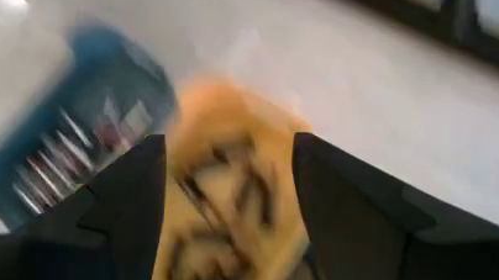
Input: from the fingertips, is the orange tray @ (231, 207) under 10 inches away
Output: yes
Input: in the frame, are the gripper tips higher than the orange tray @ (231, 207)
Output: yes
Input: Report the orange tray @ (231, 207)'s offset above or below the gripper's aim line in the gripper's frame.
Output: down 4.6 inches
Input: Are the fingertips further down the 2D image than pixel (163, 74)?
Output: yes
